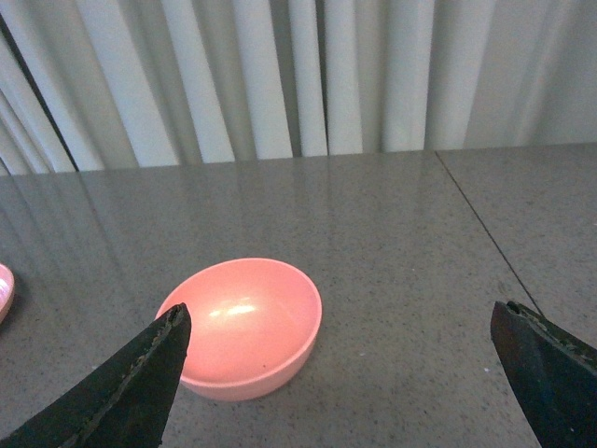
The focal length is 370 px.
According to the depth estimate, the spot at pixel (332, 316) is 364 millimeters from the camera.
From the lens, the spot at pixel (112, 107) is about 645 millimeters away.
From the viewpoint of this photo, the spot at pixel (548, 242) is 433 millimeters away.
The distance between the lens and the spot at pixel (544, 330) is 83 millimeters.
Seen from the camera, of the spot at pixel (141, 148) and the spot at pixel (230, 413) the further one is the spot at pixel (141, 148).
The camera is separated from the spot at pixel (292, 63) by 595 millimeters.
